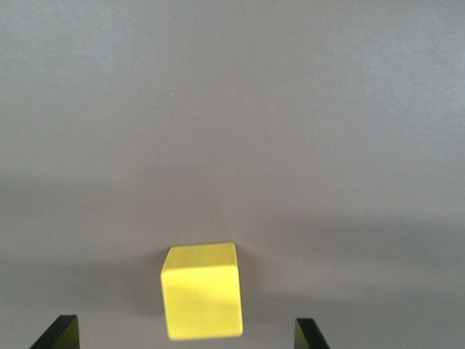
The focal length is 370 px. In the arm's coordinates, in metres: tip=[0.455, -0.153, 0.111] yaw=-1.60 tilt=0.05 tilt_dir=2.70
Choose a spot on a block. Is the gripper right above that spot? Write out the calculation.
Block: pixel (203, 290)
Going straight down, the gripper lands at: (199, 263)
Error right in the picture ≈ 0.002 m
Error up in the picture ≈ -0.016 m
Picture right, in the arm's axes = (cos(yaw), sin(yaw)) = (cos(-1.60), sin(-1.60)) = (-0.029, -1.000)
Picture up, in the arm's axes = (-sin(yaw), cos(yaw)) = (1.000, -0.029)
Move = error right * picture right + error up * picture up = 0.002 * (-0.029, -1.000) + (-0.016) * (1.000, -0.029) = (-0.016, -0.002) m
New position = tip + move = (0.455, -0.153) + (-0.016, -0.002) = (0.439, -0.155) m
Distance to move = sqrt((-0.016)^2 + (-0.002)^2) = 0.016 m
Lined up (within 0.02 m)? 0.016 < 0.02, so yes
